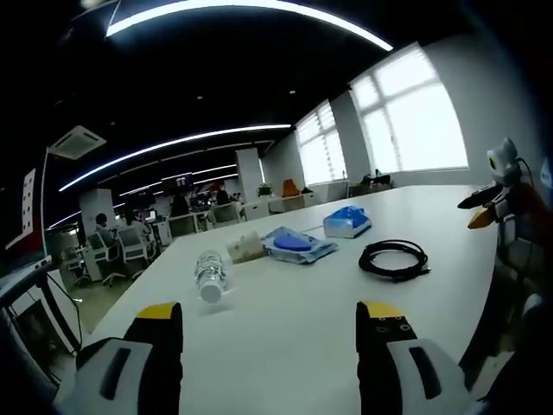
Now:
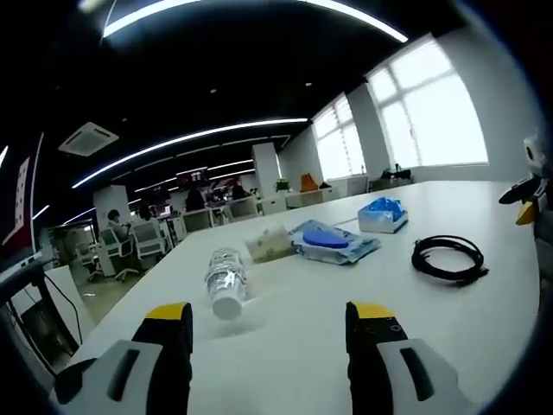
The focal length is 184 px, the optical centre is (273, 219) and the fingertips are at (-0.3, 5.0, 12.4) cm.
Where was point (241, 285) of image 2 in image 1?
[222, 281]
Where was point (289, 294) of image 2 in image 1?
[258, 286]
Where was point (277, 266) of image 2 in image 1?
[251, 266]
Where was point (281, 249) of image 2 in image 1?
[255, 252]
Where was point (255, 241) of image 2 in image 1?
[233, 246]
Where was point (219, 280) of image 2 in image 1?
[205, 275]
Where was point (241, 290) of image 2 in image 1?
[222, 284]
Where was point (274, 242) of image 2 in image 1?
[249, 246]
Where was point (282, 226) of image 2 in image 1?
[256, 233]
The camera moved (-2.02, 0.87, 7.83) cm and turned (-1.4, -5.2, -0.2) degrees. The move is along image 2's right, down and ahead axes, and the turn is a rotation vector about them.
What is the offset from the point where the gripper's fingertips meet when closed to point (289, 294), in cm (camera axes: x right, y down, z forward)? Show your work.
In image 1: (258, 286)
Lens distortion: too large to triangulate
Estimated depth ≈ 23.1 cm
Right of the camera ≈ 2.0 cm
Down from the camera ≈ 10.0 cm
From the fingertips = (right, down, depth) - fingertips = (2.0, 10.0, 23.1) - (-0.3, 5.0, 12.4) = (2.3, 5.0, 10.7) cm
If I closed now, would that point be between the fingertips? no
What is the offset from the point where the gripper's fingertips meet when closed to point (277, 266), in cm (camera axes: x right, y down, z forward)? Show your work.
In image 1: (251, 266)
Lens distortion: small
With the camera's turn undone = (251, 266) rotated by (1.4, 5.2, 0.2) degrees = (268, 261)
Parallax in x = 268 - 277 = -9 px, too small to triangulate
Estimated depth ≈ 33.1 cm
Right of the camera ≈ 0.7 cm
Down from the camera ≈ 8.7 cm
From the fingertips = (right, down, depth) - fingertips = (0.7, 8.7, 33.1) - (-0.3, 5.0, 12.4) = (1.0, 3.7, 20.7) cm
If I closed now, would that point be between the fingertips? no
